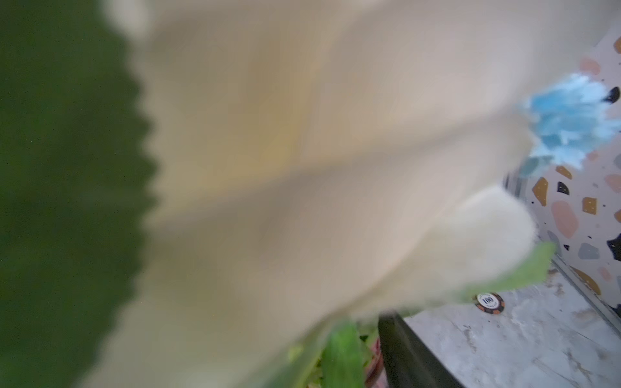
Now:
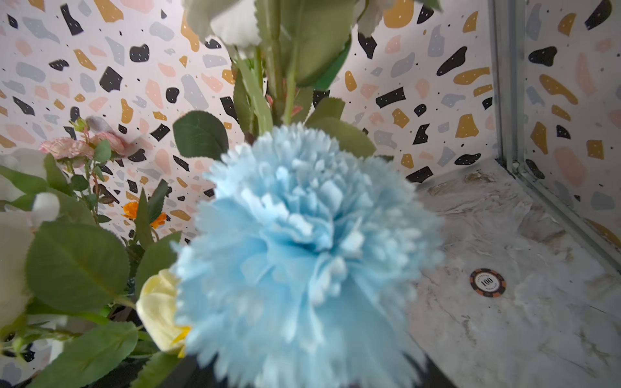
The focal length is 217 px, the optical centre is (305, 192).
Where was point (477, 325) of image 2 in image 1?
[478, 335]
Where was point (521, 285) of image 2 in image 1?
[518, 307]
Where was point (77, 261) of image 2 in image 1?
moved
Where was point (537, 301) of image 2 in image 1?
[532, 322]
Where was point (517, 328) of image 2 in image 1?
[514, 342]
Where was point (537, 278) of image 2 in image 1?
[532, 304]
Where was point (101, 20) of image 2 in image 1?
out of view
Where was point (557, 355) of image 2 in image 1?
[548, 368]
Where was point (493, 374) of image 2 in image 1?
[491, 377]
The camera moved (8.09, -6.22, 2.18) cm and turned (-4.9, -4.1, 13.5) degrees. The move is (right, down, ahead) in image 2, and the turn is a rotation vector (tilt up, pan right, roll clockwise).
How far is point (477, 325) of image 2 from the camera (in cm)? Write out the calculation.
Same point in image 1: (478, 335)
Lens distortion: small, but non-square pixels can throw off triangulation
Estimated depth ≈ 28.5 cm
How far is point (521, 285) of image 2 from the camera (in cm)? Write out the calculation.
Same point in image 1: (518, 307)
Lens distortion: small, but non-square pixels can throw off triangulation
Estimated depth ≈ 28.9 cm
